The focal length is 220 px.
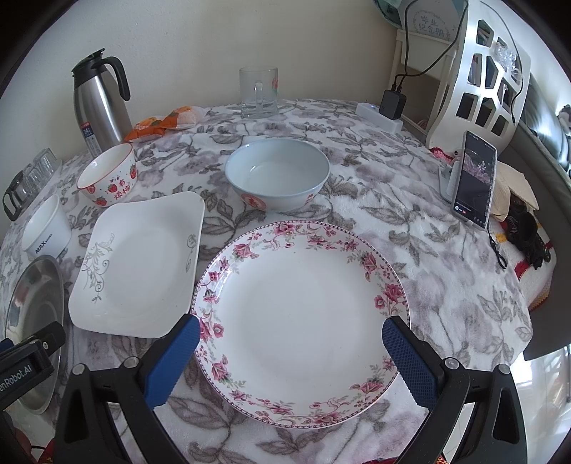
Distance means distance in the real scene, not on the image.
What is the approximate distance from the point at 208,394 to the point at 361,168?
1.123 ft

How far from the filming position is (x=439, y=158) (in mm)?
367

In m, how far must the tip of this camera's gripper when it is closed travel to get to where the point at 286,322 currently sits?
0.057

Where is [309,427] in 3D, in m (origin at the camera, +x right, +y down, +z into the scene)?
(0.014, 0.119, 0.114)

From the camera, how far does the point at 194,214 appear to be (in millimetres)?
217

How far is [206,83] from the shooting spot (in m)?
0.421

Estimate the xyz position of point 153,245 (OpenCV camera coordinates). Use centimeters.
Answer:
(-15.5, -0.8, 21.7)

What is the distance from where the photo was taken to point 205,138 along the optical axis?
339mm

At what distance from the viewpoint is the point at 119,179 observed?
0.235 m

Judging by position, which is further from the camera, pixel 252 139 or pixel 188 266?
pixel 252 139

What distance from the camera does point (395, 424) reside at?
130 mm

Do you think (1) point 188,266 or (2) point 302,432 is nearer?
(2) point 302,432

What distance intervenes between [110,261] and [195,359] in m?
0.165

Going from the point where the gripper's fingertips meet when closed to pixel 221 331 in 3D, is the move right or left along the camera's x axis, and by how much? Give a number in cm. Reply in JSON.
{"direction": "left", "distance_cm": 5.8}

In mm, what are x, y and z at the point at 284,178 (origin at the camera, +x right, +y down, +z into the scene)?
(-6, -87, 253)

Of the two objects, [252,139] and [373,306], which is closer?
[373,306]

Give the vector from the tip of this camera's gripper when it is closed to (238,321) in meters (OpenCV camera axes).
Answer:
(-0.045, 0.023, 0.050)

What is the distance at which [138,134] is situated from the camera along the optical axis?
0.340 meters

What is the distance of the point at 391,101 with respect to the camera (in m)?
0.357

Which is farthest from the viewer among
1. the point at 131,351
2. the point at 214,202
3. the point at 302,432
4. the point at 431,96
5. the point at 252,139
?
the point at 431,96

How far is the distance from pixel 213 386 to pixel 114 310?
143 mm

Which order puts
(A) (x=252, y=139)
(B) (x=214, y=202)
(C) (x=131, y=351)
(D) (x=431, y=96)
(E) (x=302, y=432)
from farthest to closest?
(D) (x=431, y=96) → (A) (x=252, y=139) → (B) (x=214, y=202) → (C) (x=131, y=351) → (E) (x=302, y=432)

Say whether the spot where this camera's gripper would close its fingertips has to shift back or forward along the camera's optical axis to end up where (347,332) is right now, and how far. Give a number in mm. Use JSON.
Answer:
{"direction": "forward", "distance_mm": 47}

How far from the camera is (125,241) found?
0.718 feet

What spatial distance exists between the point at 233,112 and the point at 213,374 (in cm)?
51.0

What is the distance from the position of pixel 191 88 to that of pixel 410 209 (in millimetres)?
591
